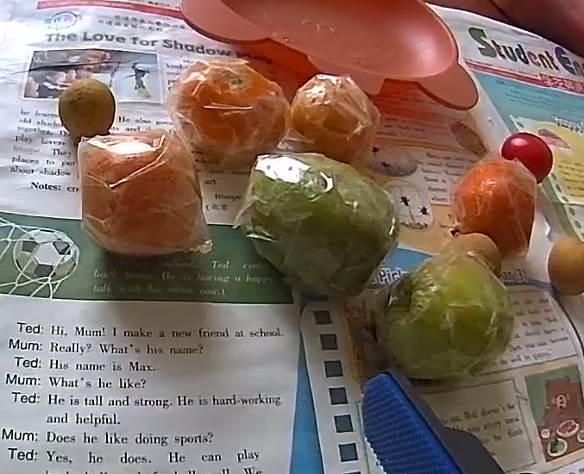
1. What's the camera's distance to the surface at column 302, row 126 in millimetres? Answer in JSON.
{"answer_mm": 208}
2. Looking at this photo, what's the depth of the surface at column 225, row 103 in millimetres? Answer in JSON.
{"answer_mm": 187}
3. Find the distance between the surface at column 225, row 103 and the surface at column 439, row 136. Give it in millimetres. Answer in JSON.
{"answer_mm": 132}
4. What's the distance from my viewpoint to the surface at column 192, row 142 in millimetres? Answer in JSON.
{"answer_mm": 198}
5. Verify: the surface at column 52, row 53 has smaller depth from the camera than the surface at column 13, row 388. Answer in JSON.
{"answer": false}
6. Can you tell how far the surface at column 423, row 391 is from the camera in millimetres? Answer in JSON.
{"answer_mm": 178}
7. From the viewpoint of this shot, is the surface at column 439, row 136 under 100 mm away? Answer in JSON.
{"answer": false}
